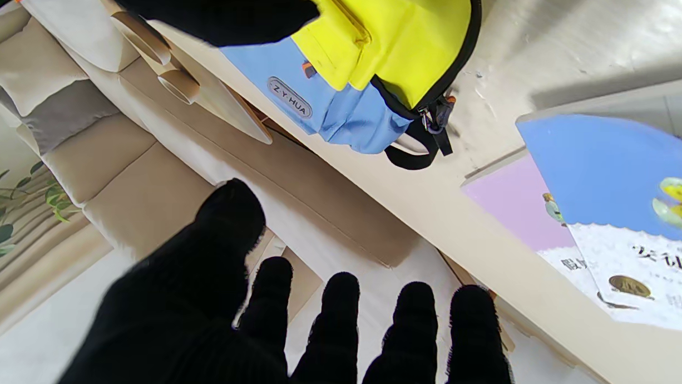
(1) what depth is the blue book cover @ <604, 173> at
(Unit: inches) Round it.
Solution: The depth is 8 inches.
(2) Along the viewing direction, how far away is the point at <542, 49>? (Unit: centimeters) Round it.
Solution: I'd say 20 centimeters.
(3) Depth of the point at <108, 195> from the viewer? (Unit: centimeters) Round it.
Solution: Roughly 60 centimeters from the viewpoint.
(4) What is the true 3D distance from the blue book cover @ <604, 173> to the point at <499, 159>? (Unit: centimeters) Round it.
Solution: About 10 centimeters apart.
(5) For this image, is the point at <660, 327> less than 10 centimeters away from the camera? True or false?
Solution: False
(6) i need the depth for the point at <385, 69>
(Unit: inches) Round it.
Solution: I'd estimate 10 inches.
